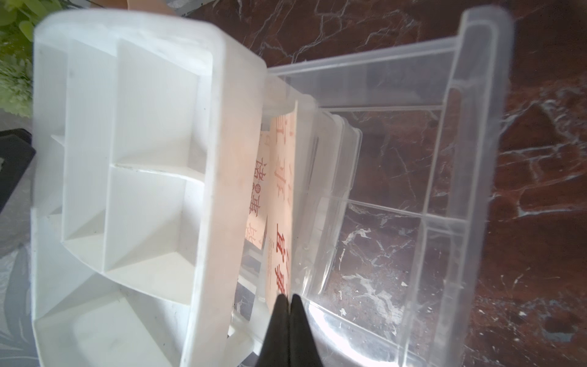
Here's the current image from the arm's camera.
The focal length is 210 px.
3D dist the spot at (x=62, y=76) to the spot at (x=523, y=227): 16.5 inches
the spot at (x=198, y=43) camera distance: 3.7 inches
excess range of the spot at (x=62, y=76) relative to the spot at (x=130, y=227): 1.2 inches
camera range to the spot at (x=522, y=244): 7.8 inches
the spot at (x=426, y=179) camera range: 9.4 inches
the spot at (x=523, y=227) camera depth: 7.8 inches
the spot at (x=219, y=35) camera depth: 3.6 inches
